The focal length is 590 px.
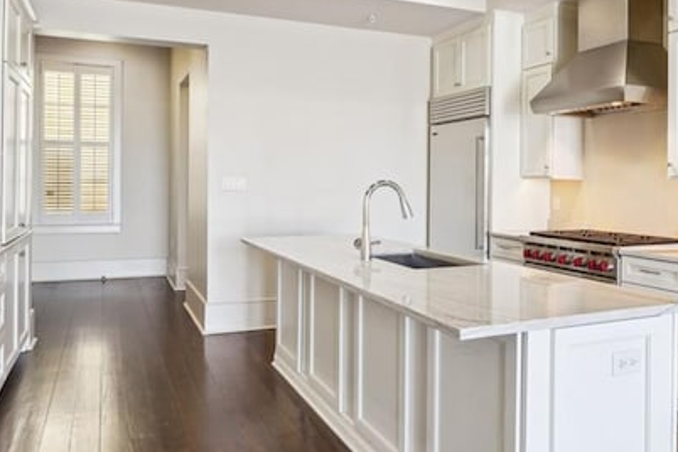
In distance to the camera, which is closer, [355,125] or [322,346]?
[322,346]

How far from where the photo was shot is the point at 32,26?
174 inches

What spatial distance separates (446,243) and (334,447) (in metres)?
2.97

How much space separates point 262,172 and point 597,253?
9.23 ft

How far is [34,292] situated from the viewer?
22.3 ft

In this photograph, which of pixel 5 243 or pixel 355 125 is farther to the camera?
pixel 355 125

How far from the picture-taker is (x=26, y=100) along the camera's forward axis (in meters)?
4.38

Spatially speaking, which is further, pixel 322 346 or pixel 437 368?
pixel 322 346

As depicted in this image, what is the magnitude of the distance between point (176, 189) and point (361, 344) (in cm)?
515

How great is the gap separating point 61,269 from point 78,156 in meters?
1.40

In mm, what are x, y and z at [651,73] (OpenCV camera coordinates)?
(2009, -979, 3622)

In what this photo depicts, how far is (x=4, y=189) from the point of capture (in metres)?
3.60

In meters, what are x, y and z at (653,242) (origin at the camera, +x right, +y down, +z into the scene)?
(2.03, 0.10, 3.72)

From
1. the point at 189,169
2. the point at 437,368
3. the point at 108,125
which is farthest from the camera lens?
the point at 108,125

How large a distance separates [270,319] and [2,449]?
2.51 metres

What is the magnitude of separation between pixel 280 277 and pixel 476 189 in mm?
1964

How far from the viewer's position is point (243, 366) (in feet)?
13.7

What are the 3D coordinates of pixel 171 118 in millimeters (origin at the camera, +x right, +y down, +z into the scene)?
(-2162, -1400, 7693)

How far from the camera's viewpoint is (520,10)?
4.65 meters

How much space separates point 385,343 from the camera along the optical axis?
8.57 ft

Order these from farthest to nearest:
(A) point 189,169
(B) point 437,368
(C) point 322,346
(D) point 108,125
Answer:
(D) point 108,125 → (A) point 189,169 → (C) point 322,346 → (B) point 437,368

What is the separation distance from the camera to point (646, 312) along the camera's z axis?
1.88 m

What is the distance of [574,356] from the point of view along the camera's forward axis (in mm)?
1827
